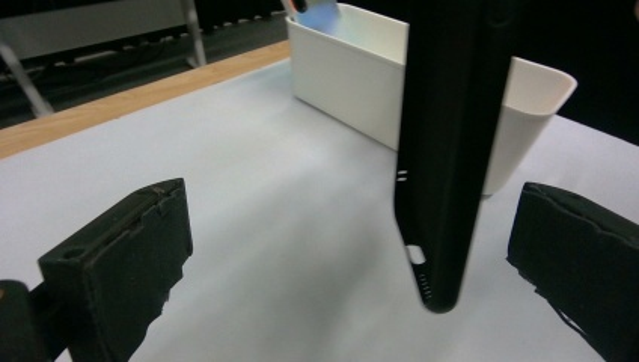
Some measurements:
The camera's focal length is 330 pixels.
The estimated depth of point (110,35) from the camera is 1452 millimetres.
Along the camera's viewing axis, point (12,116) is 1421 millimetres out.
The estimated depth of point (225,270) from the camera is 237 millimetres.
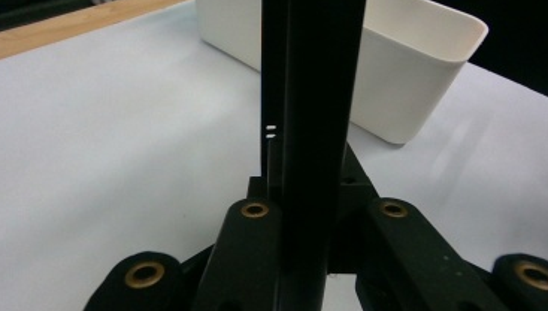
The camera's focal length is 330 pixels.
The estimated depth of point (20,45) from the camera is 371 millimetres.
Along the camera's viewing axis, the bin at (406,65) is 235 millimetres out.
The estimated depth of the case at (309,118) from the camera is 63 millimetres.
